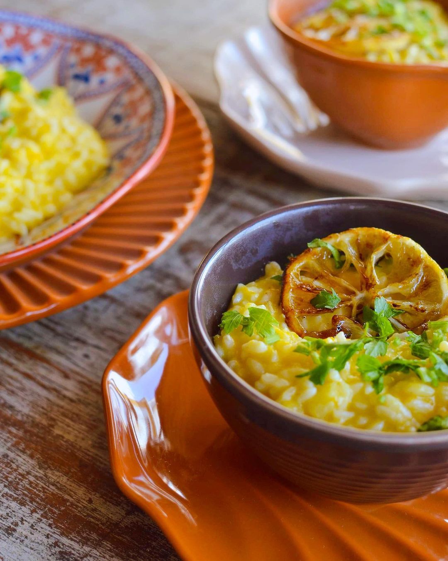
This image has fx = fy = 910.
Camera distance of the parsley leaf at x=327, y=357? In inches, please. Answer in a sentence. I'd estimate 12.9 inches.
